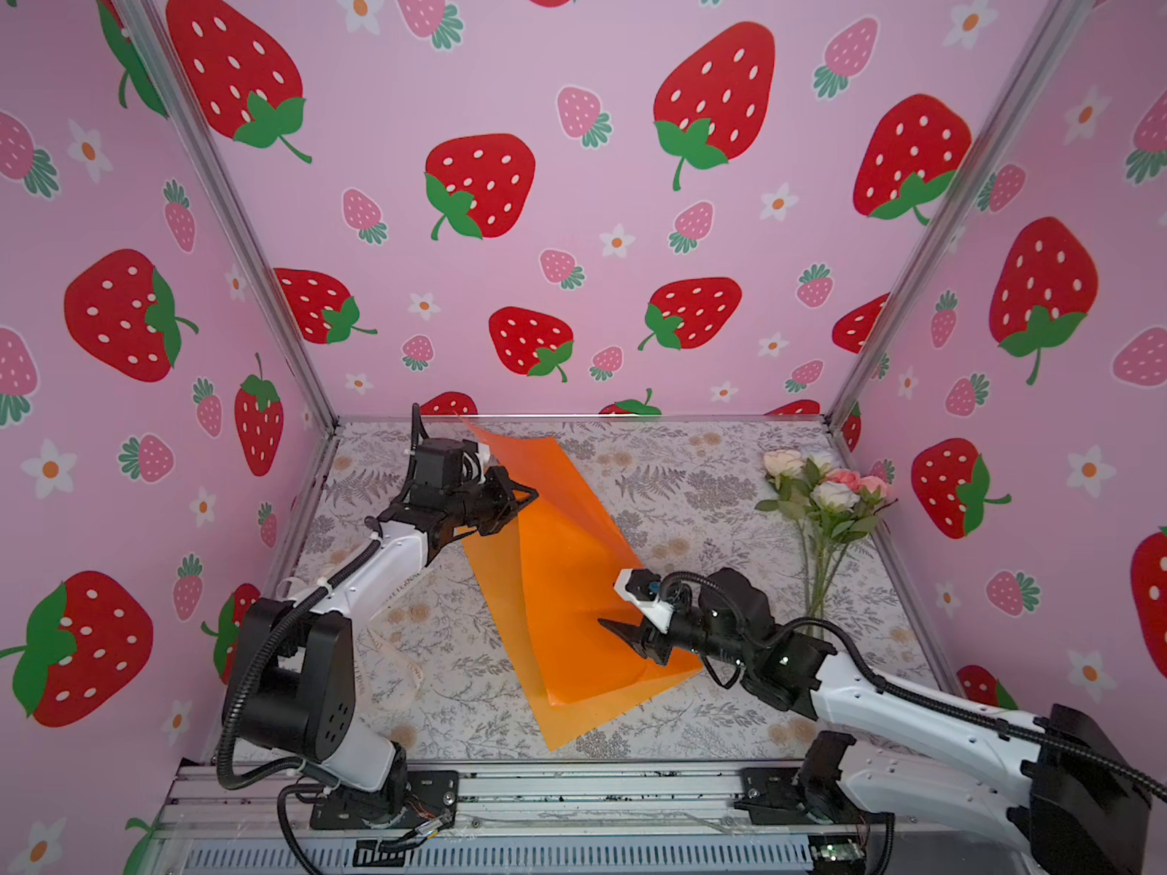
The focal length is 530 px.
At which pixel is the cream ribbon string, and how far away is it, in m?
(421, 672), 0.861 m
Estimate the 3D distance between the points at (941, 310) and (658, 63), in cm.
64.6
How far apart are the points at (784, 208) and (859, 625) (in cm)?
73.1
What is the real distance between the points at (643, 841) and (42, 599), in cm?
78.2
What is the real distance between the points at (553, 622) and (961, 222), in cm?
96.5
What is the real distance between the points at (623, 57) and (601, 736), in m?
0.994
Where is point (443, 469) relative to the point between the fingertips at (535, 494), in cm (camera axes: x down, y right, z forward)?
-3.9, -11.6, -17.1
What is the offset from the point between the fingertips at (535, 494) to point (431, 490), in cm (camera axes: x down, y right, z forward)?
-1.2, -13.1, -17.1
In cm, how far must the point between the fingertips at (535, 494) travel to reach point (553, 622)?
23.1
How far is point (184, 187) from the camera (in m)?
0.799
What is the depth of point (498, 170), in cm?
86.8
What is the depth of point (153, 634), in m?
0.730
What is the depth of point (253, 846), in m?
0.720
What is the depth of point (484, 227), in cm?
93.9
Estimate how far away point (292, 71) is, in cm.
76.2
